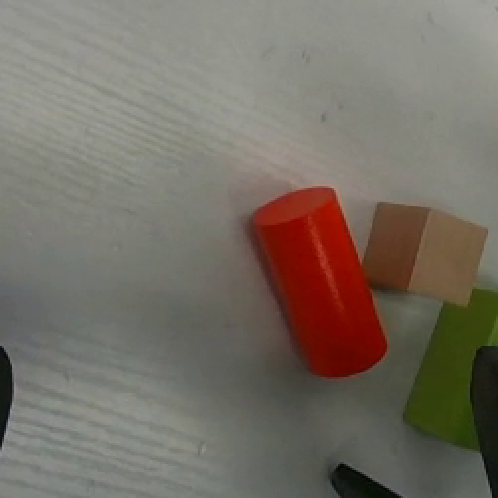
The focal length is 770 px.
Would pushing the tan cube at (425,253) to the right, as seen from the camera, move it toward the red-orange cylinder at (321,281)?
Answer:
no
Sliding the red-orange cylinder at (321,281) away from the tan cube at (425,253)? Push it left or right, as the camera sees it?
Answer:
left
